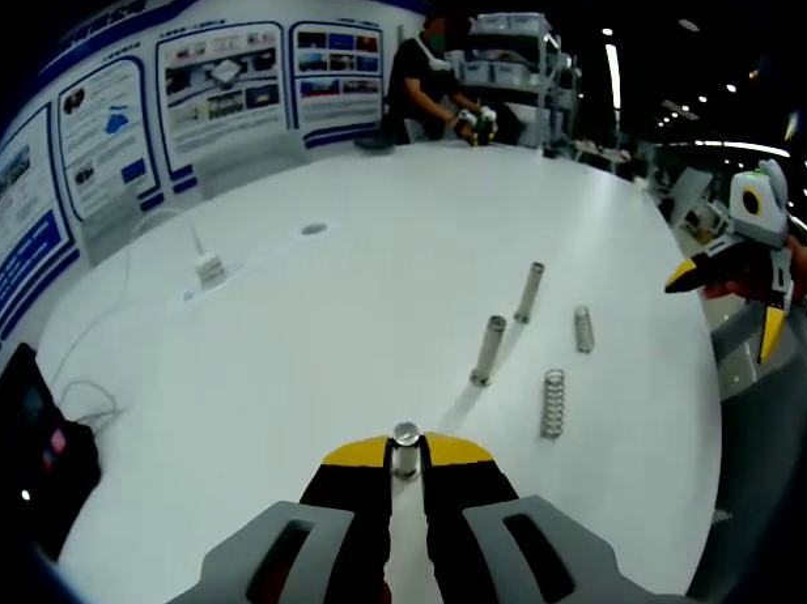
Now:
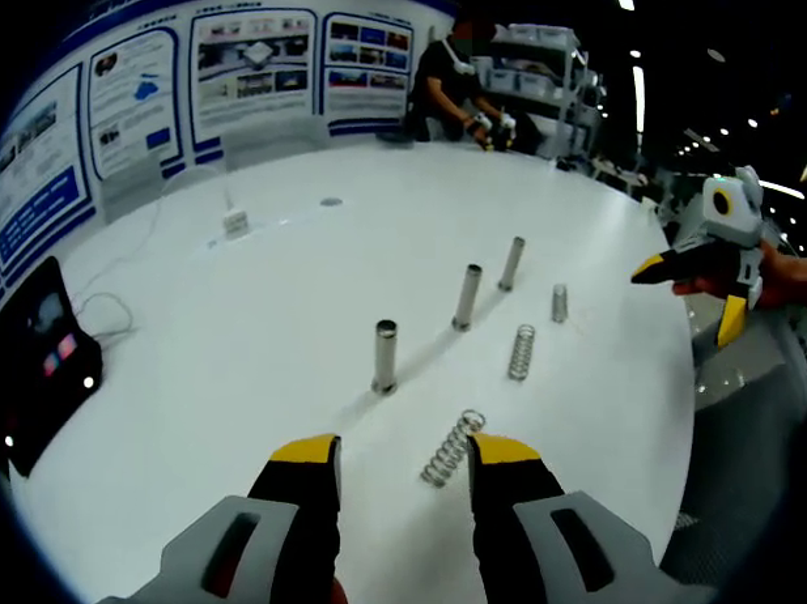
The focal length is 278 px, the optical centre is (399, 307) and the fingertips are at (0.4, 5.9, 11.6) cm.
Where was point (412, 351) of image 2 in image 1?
[429, 421]
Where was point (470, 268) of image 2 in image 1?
[492, 321]
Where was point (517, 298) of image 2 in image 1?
[536, 327]
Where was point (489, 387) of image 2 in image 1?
[523, 452]
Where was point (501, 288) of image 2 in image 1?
[518, 319]
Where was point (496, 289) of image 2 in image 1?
[513, 322]
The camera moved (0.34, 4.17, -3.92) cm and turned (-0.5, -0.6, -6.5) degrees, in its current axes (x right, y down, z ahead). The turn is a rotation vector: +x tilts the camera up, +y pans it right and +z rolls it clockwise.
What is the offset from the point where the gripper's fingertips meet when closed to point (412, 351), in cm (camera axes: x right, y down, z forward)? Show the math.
Same point in image 1: (429, 421)
Lens distortion: too large to triangulate
Estimated depth: about 20.9 cm
Right of the camera = (x - centre x) * depth / focal length = (412 - 399) * 20.9 / 278 = 1.0 cm
Down from the camera = (y - centre y) * depth / focal length = (351 - 307) * 20.9 / 278 = 3.3 cm
Offset = (right, down, depth) - fingertips = (1.0, 3.3, 20.9) - (0.4, 5.9, 11.6) = (0.6, -2.6, 9.3) cm
Would closing now pinch that exact spot? no
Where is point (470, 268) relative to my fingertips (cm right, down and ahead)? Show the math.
Same point in image 1: (492, 321)
Lens distortion: small
With the camera's turn undone = (492, 321) rotated by (0.5, 0.6, 6.5) degrees = (493, 329)
Shift in y = 329 - 268 = 61 px
Pixels from centre = 329 - 307 = 22 px
Depth = (focal length * move down - pixels from centre * move ahead) / shift = (278 * 4.17 - 22 * (-3.92)) / 61 = (1159.26 - (-86.24)) / 61 = 1245.5 / 61 = 20.4 cm
Right of the camera: about 5.4 cm
Down from the camera: about -3.0 cm
Offset = (right, down, depth) - fingertips = (5.4, -3.0, 20.4) - (0.4, 5.9, 11.6) = (5.0, -8.9, 8.8) cm
Would closing now pinch that exact spot? no
